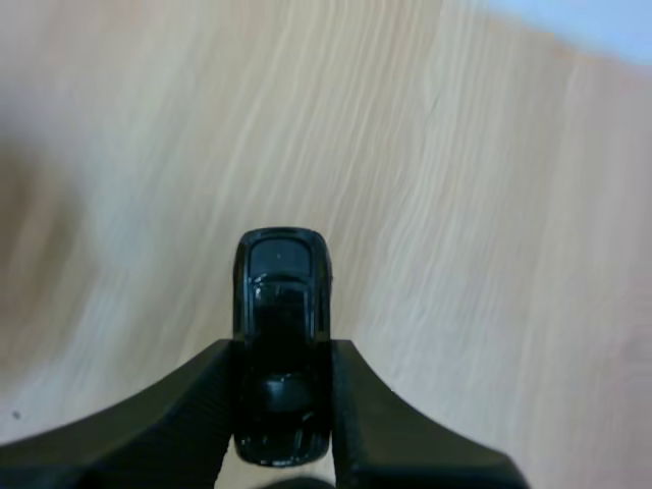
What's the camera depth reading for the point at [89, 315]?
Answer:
0.168m
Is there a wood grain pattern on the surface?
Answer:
Yes, the surface has a wood grain pattern.
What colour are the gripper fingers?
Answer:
Black
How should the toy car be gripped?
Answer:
Gently, by its sides
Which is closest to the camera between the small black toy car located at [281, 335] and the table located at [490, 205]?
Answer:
the small black toy car
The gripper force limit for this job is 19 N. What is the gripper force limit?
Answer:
19 N
